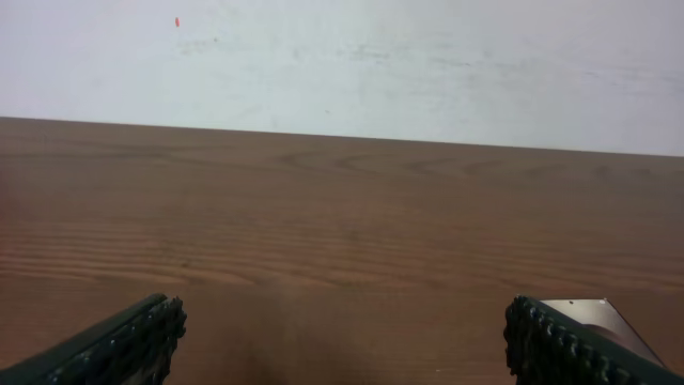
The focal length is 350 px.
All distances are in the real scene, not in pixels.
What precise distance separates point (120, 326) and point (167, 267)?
28.0 cm

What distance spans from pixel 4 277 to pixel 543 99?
0.754 meters

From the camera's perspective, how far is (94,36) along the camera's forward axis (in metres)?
0.525

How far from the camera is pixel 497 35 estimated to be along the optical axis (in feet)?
1.808

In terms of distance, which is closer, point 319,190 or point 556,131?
point 319,190

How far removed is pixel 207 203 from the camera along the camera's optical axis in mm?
418

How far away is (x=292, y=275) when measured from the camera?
1.085 ft

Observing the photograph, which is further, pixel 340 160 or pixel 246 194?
pixel 340 160

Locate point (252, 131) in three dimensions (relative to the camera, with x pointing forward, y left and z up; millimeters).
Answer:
(613, 163, 109)

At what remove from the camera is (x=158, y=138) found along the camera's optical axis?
0.559 m

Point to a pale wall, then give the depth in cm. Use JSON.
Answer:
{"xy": [342, 54], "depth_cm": 55.4}

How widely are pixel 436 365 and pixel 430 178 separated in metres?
0.305

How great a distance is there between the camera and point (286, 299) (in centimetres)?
30.5

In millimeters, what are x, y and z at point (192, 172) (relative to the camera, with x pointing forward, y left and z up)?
(477, 209, 28)

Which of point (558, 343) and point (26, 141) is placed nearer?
point (558, 343)

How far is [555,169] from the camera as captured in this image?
586mm

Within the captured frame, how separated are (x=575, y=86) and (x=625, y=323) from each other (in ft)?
1.460

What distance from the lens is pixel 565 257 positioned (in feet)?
1.276
